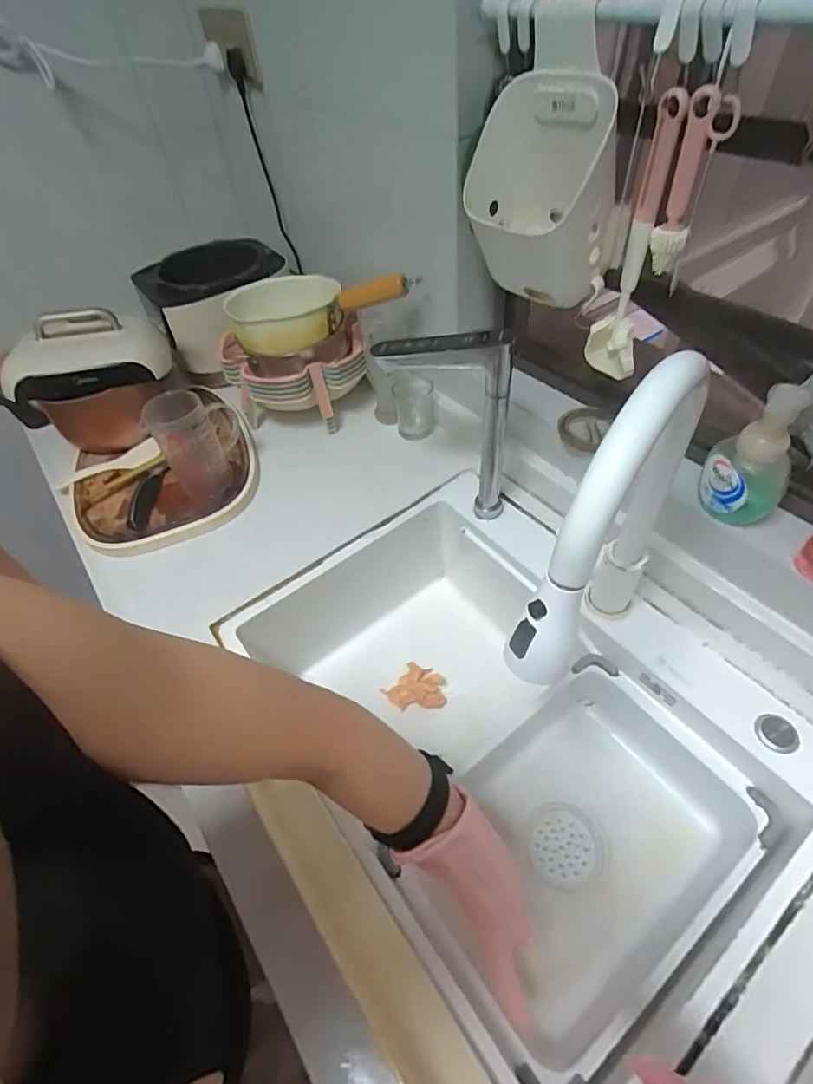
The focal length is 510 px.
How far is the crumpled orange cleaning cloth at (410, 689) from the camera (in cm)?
80.1
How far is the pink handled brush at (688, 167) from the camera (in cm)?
45.4
